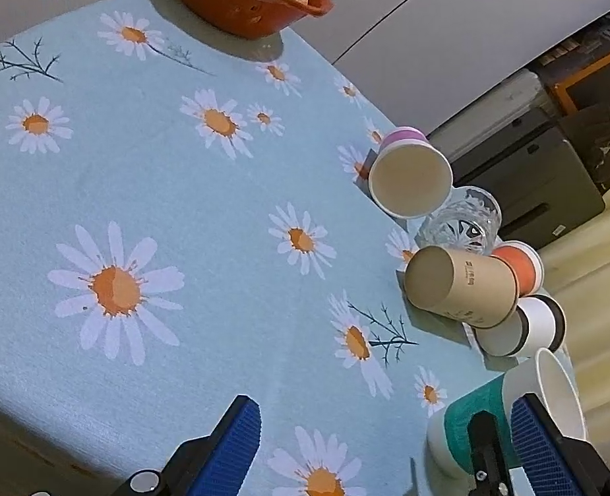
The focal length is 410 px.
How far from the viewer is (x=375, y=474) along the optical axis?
196mm

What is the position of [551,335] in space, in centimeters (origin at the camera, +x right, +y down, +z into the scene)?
(25.1, 8.7, 35.6)

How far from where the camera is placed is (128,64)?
0.244 metres

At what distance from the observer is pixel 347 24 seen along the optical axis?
4.677ft

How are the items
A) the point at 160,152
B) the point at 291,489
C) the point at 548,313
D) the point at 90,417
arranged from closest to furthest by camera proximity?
1. the point at 90,417
2. the point at 291,489
3. the point at 160,152
4. the point at 548,313

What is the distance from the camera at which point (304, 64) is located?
1.443ft

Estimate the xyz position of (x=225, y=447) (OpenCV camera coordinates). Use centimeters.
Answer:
(-2.1, 4.7, 8.8)

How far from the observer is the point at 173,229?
0.205 meters

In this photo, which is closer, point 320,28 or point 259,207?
point 259,207

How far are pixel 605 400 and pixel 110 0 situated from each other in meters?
1.271

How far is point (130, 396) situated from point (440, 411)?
203 mm

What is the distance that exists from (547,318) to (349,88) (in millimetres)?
362

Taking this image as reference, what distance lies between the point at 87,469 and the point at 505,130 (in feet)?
4.964

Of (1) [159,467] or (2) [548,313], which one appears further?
(2) [548,313]

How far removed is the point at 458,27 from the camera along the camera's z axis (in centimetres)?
133.1

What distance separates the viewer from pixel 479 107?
149.9 cm

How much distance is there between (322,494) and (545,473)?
0.125 meters

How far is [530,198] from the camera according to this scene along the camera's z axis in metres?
1.188

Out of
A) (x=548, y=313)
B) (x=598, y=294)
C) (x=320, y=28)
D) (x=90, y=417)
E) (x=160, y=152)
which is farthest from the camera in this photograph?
(x=320, y=28)

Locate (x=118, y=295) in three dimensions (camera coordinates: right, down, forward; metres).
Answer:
(-0.083, 0.018, 0.165)

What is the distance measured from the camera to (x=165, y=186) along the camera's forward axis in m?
0.216

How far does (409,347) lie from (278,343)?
0.120m

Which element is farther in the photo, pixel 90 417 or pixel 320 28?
pixel 320 28
